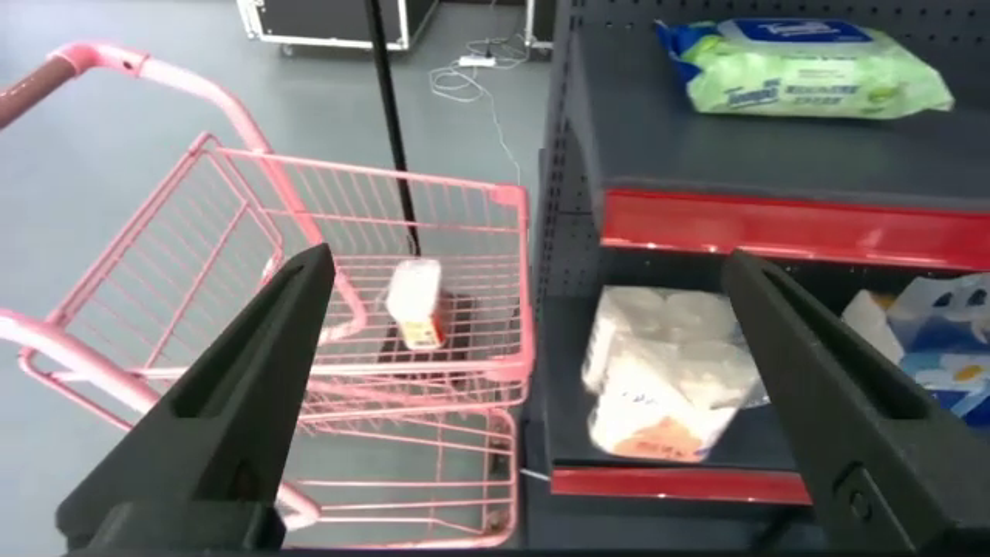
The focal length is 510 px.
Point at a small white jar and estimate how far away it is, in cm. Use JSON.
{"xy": [413, 302], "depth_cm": 62.8}
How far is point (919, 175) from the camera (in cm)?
36.9
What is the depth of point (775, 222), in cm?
34.9
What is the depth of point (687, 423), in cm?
60.0
